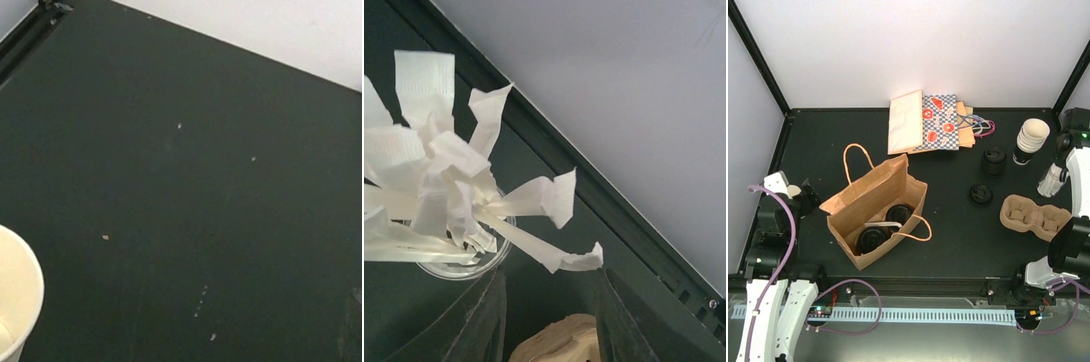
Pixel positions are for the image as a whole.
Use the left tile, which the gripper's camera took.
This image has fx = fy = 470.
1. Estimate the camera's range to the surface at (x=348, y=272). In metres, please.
About 0.450 m
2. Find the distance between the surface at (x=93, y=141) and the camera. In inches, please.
About 18.4 in
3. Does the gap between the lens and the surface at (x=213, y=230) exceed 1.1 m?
No
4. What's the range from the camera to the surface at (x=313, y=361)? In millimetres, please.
About 384 mm
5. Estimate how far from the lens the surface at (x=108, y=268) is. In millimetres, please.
About 384 mm
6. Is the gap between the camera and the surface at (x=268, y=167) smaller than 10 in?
No
